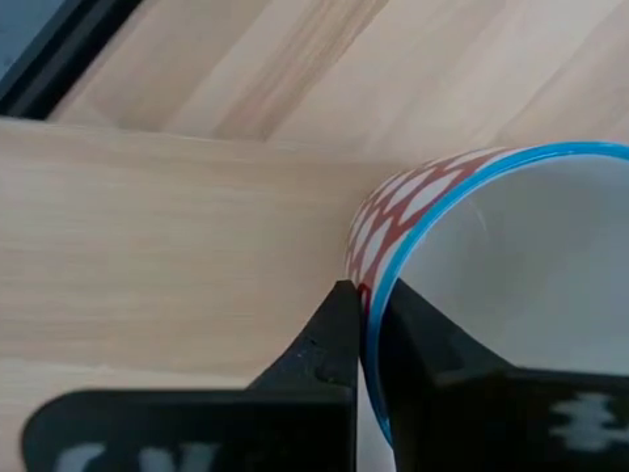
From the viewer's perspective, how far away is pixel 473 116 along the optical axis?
234 millimetres

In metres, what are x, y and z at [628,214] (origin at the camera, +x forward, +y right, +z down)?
(0.110, 0.083, -0.006)

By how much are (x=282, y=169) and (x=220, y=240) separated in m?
0.043

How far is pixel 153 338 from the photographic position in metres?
0.200

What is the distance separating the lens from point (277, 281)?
0.654 ft

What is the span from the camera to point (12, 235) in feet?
0.627

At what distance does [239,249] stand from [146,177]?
0.173 ft

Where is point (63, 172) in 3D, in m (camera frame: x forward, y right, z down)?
(0.189, -0.112, -0.028)

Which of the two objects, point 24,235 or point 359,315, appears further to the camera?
point 24,235

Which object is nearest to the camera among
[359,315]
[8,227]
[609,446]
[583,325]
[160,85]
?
[609,446]

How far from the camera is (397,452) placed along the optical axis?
7.7 cm

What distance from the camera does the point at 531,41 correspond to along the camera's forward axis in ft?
0.757

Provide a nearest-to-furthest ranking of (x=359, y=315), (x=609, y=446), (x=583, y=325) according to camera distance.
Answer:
(x=609, y=446)
(x=359, y=315)
(x=583, y=325)

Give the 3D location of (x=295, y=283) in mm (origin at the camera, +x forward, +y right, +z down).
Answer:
(200, -9, 23)

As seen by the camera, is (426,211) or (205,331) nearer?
(426,211)

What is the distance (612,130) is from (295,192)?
187 mm

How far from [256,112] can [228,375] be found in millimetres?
137

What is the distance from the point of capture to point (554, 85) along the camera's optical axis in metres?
0.234

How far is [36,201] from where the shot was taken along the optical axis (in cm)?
19.0

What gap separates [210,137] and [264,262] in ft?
0.266

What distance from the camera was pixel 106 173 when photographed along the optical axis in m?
0.190
